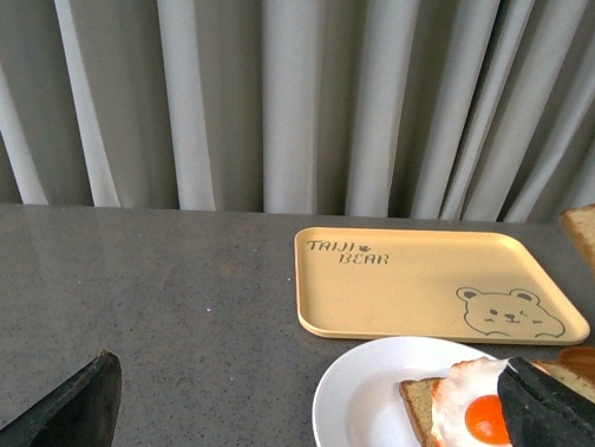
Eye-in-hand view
Q: lateral offset of the egg slice from the end effector's fingertips. [mm] Leave out the unit. Use signs: + is right.
Answer:
+134
how far forward along the approach axis is the egg slice relative to the finger tips
[mm] Leave out the unit.
Answer:
146
on the wrist cam picture how far up or down is the egg slice from where the fingers aim
[mm] Leave out the unit. Positive means down.
Answer:
+191
